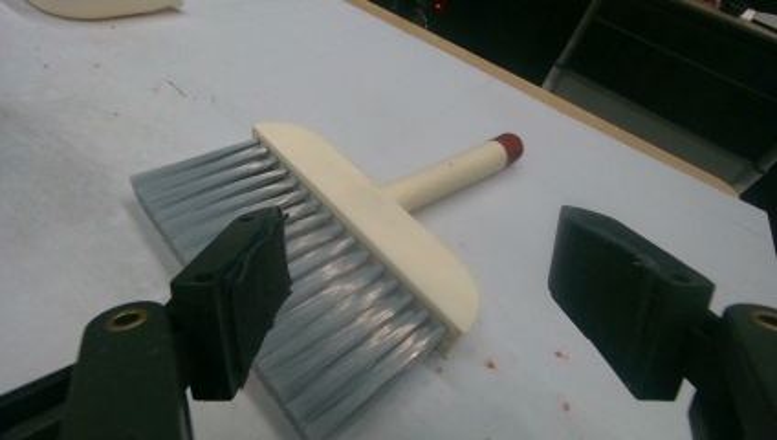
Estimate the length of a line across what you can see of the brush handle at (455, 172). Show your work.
True size ≈ 1.8 cm
Edge pixels: (449, 159), (461, 186)
Size in the image = √((461 - 449)² + (186 - 159)²) = 30 px
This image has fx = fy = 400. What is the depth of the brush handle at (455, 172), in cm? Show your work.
Distance = focal length × true size / size in the image = 400 × 1.8 / 30 = 24.0 cm
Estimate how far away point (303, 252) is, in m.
0.178
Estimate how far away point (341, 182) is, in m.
0.208
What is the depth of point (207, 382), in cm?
6.9
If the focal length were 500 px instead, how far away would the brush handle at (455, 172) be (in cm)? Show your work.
Distance = focal length × true size / size in the image = 500 × 1.8 / 30 = 30.0 cm
